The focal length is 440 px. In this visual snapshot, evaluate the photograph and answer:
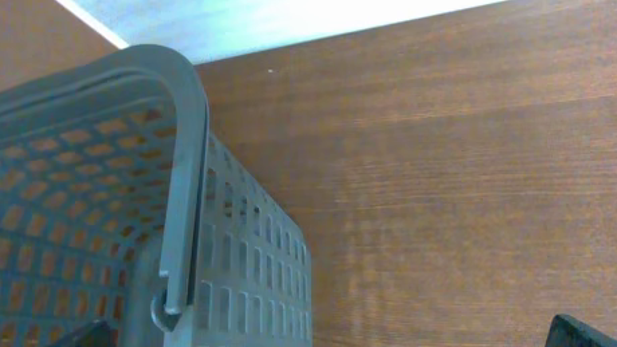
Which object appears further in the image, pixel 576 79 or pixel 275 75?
pixel 275 75

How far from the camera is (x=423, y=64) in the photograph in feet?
1.771

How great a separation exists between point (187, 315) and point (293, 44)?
50.4 centimetres

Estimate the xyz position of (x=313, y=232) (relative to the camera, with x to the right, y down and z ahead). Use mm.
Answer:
(6, 70, 514)

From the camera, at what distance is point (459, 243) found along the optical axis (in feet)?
1.440

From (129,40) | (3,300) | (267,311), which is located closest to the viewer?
(267,311)

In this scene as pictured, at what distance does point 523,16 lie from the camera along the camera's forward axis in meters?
0.507

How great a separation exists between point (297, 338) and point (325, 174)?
20.8 centimetres

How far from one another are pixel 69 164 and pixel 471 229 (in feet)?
1.267

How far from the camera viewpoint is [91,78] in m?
0.288

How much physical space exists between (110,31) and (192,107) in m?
0.527

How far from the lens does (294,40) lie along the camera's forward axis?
0.645m

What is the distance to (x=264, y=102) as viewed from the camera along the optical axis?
0.624m

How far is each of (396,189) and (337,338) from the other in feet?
0.575

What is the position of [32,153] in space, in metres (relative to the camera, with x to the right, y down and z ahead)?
(-0.227, -0.016, 0.373)

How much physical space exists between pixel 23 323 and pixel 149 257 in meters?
0.143

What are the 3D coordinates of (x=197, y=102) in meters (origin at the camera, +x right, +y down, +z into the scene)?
(-0.060, -0.039, 0.244)

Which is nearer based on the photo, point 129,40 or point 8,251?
point 8,251

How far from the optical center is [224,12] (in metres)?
0.611

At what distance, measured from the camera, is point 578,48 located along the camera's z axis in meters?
0.464

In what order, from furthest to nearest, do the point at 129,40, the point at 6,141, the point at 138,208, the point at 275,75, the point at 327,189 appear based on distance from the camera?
the point at 129,40
the point at 275,75
the point at 327,189
the point at 138,208
the point at 6,141

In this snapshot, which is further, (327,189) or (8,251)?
(327,189)

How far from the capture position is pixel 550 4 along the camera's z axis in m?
0.498
